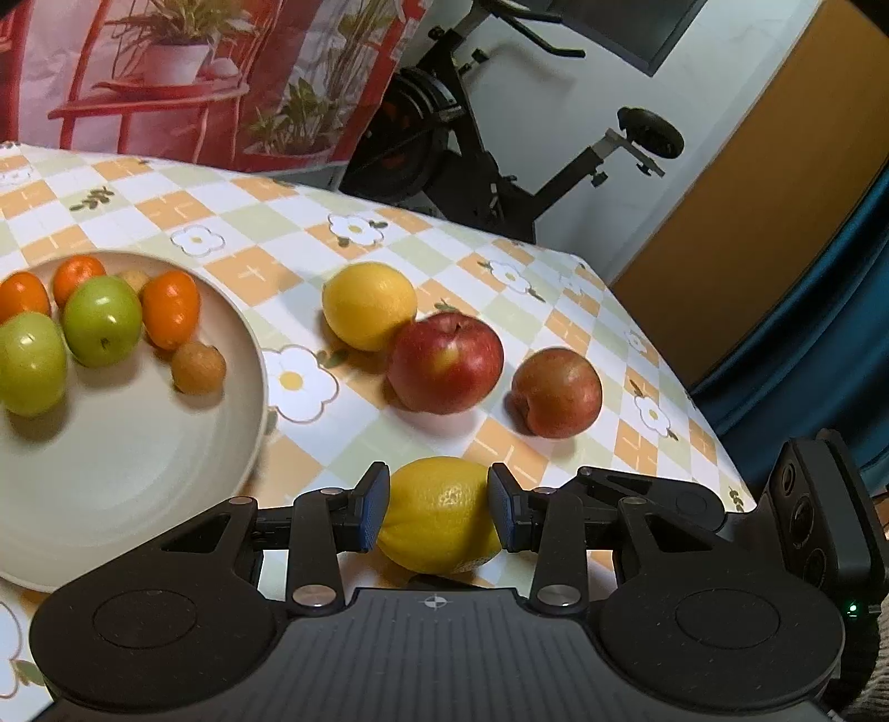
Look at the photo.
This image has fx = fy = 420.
- the red apple located at 445,362 - width: 7 centimetres
